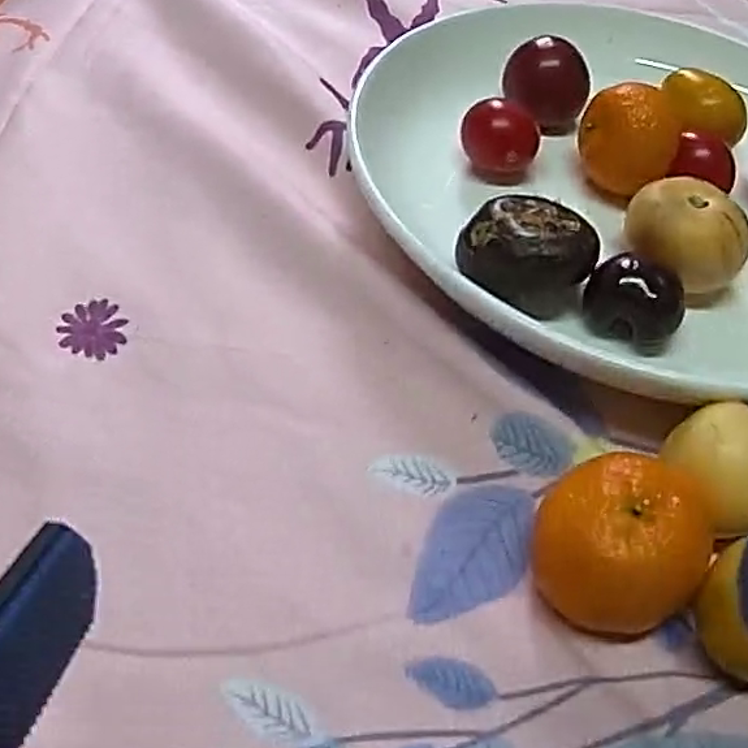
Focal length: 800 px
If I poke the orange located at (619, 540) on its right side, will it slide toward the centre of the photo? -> yes
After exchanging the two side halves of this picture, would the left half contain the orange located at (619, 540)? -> yes
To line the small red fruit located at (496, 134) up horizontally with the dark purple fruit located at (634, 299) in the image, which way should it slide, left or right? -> right
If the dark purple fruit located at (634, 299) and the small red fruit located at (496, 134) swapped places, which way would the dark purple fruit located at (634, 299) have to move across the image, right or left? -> left
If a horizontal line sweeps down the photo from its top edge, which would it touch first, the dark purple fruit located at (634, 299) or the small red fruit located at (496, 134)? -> the small red fruit
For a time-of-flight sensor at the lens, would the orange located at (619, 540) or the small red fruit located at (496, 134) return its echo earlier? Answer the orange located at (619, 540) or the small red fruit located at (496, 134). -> the orange
